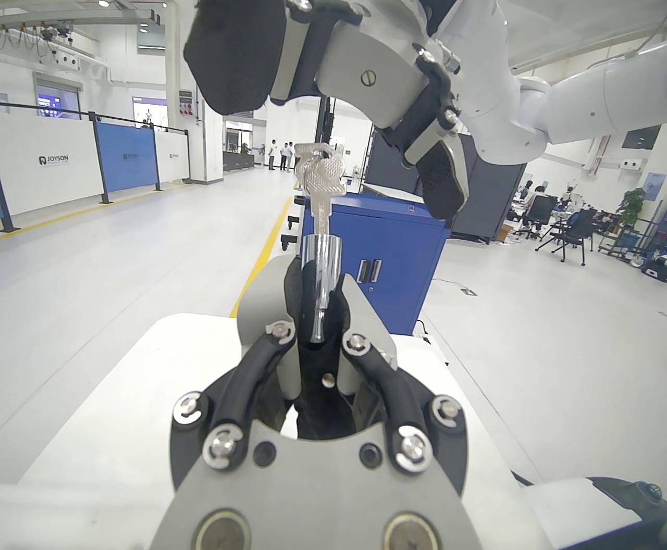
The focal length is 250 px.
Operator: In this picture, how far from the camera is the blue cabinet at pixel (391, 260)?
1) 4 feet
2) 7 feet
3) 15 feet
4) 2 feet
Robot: 1) 4 feet
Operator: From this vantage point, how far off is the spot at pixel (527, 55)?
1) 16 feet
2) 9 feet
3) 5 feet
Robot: 1) 16 feet
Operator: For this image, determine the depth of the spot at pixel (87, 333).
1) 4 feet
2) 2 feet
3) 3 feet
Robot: 1) 4 feet
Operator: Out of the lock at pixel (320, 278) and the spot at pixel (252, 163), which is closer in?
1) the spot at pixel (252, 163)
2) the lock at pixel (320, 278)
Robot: 2) the lock at pixel (320, 278)
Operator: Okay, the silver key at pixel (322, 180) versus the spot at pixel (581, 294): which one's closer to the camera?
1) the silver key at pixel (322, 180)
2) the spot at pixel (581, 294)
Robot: 1) the silver key at pixel (322, 180)
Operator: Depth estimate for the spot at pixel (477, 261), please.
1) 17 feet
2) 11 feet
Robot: 2) 11 feet
